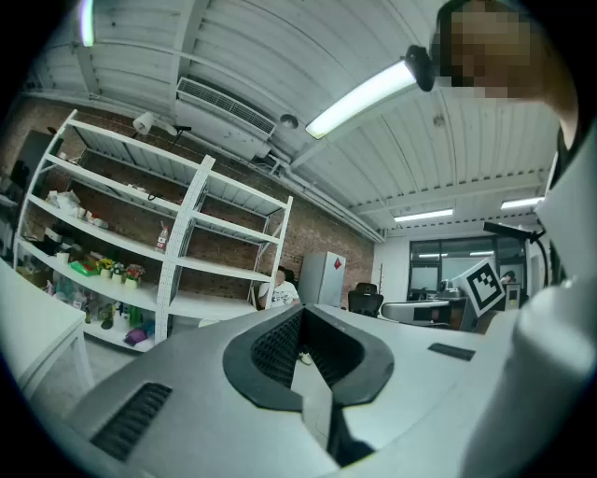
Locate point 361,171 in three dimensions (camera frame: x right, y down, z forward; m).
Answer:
(1.030, -1.088, 2.108)

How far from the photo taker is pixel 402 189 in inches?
86.73

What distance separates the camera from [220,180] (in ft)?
4.005

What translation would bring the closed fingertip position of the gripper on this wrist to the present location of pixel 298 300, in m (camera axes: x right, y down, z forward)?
(-0.015, 0.833, 1.753)

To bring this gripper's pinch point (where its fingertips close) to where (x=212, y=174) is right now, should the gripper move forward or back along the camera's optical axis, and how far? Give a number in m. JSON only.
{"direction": "forward", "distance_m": 1.038}

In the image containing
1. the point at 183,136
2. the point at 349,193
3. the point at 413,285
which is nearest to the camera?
the point at 183,136

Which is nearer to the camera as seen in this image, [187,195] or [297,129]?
[187,195]

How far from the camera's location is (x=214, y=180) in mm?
1288

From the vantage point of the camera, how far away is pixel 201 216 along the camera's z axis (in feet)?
3.550

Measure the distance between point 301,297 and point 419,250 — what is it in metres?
3.771

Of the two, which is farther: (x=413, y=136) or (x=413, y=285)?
(x=413, y=285)

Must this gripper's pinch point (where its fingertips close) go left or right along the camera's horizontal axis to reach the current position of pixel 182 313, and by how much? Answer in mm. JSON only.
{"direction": "left", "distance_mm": 994}

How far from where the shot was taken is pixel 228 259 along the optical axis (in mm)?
1785

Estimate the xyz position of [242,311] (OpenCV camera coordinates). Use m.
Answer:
(-0.607, 0.804, 1.352)

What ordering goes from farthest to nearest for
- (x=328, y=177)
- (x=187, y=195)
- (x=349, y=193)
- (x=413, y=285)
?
(x=413, y=285)
(x=349, y=193)
(x=328, y=177)
(x=187, y=195)

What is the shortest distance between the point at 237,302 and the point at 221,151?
2062 mm

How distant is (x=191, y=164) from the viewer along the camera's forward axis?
101.7 centimetres

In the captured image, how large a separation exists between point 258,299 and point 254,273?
1.402ft

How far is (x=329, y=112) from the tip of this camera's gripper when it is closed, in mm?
1504

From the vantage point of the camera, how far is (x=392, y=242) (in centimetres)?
398.1

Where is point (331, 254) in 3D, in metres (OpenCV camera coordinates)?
(0.492, 0.271, 2.111)

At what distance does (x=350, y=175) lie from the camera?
91.06 inches

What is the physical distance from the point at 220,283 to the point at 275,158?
1872 mm

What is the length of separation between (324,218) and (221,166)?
2156 mm

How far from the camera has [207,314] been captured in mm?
1025

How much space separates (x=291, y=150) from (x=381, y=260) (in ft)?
13.129
